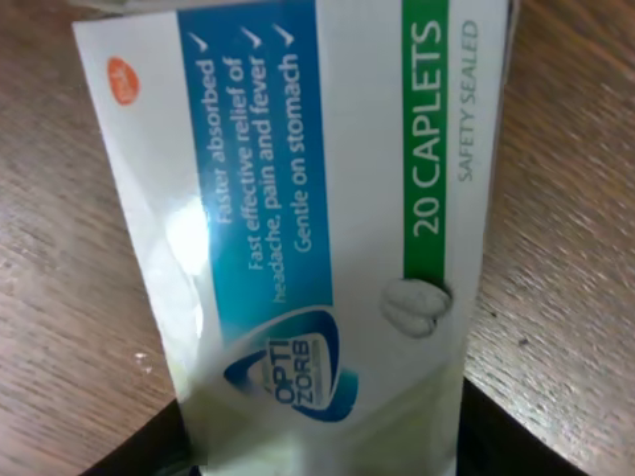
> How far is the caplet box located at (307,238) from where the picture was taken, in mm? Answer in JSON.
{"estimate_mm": 55}
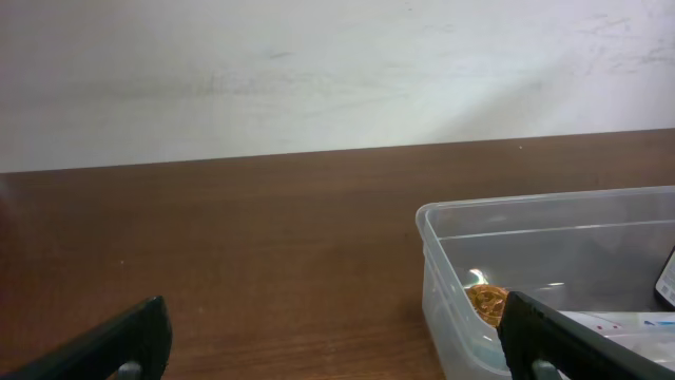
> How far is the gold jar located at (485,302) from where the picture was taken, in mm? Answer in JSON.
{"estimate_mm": 238}
